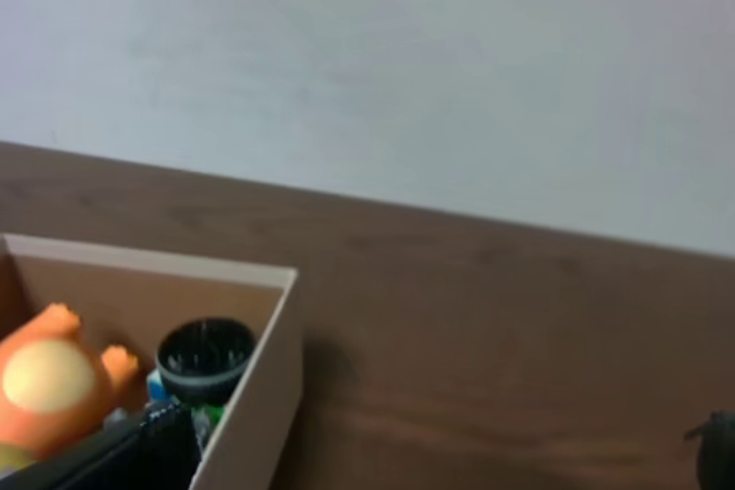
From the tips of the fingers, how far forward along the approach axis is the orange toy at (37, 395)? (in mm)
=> Looks like 137 mm.
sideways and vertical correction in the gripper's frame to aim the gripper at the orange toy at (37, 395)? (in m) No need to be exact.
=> You'd move 0.20 m left and 0.10 m down.
